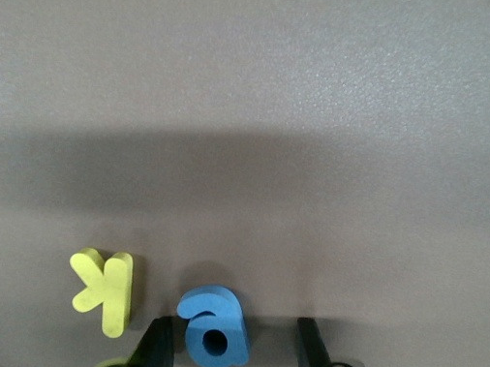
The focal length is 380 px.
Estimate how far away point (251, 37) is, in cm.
13.1
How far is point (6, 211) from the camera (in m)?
0.146
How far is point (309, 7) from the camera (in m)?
0.129
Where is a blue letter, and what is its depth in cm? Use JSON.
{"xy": [213, 328], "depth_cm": 14.6}
